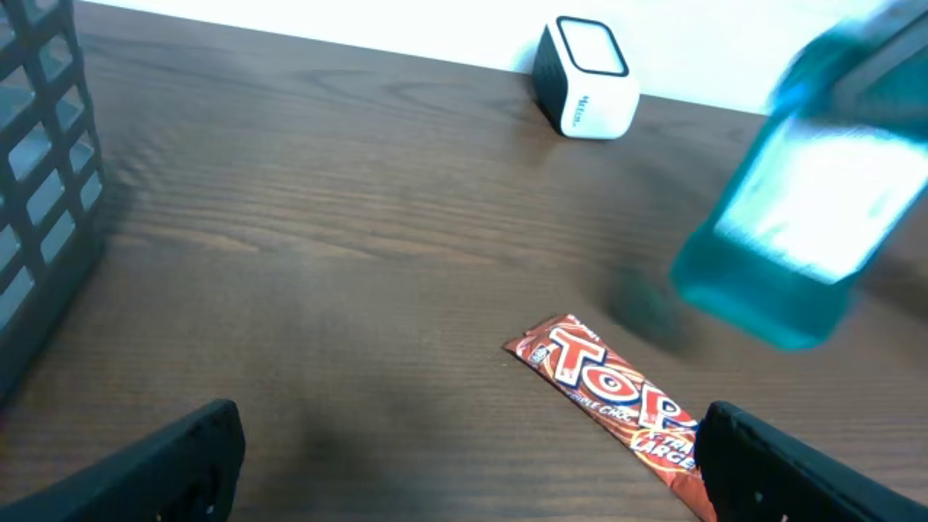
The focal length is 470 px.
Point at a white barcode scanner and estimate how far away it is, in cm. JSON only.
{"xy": [585, 80], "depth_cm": 46.4}
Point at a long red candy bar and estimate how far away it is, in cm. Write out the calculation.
Position in the image: (558, 348)
Edges: (610, 432), (651, 385)
Span in pixels = sqrt((651 - 610)^2 + (432 - 385)^2) = 62 px
Actual span ≈ 3.6 cm
Depth = focal length * actual span / span in pixels = 470 * 3.6 / 62 = 27.3 cm
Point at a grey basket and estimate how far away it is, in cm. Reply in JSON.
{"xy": [50, 144], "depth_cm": 19.5}
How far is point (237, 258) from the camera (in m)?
0.294
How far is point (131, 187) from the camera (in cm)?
31.6
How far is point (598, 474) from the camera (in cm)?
24.4
